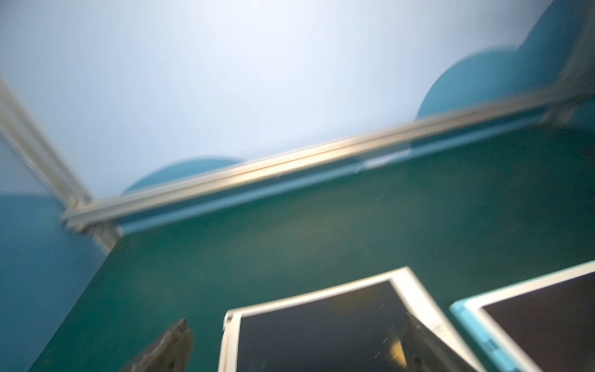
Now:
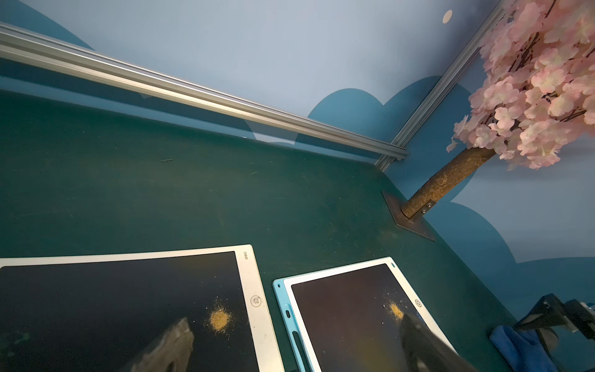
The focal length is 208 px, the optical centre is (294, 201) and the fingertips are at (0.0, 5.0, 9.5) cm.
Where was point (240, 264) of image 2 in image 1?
[403, 291]
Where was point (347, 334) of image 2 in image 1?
out of view
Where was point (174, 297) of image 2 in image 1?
[351, 331]
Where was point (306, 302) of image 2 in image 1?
[511, 328]
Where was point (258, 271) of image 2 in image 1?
[429, 295]
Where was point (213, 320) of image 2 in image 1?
[395, 355]
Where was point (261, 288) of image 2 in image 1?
[439, 314]
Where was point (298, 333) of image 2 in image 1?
[522, 369]
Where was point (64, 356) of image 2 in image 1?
out of view
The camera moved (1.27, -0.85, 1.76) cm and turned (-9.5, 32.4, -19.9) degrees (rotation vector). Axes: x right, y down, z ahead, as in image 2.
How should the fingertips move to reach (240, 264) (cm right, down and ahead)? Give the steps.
Same point in image 1: (403, 291)
Lens distortion: small, but non-square pixels can throw off triangulation
Depth: about 27.1 cm
Right of the camera: about -7.0 cm
Down from the camera: about 7.7 cm
From the fingertips = (right, down, depth) - fingertips = (-7.0, 7.7, 27.1) - (0.0, 5.0, 9.5) = (-7.0, 2.7, 17.6) cm
Between the fingers? no
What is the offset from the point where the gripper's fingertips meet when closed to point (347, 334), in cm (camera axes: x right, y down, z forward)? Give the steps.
Same point in image 1: out of view, so can't triangulate
Depth: about 27.6 cm
Right of the camera: about 7.2 cm
Down from the camera: about 16.4 cm
From the fingertips = (right, down, depth) - fingertips = (7.2, 16.4, 27.6) - (0.0, 5.0, 9.5) = (7.2, 11.4, 18.1) cm
Between the fingers? no
